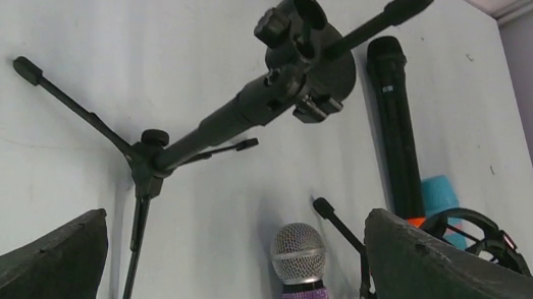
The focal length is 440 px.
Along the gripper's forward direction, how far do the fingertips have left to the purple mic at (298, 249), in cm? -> Approximately 10.2cm
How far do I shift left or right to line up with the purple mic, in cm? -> Right 5.2cm
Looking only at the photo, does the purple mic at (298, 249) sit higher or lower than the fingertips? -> Lower
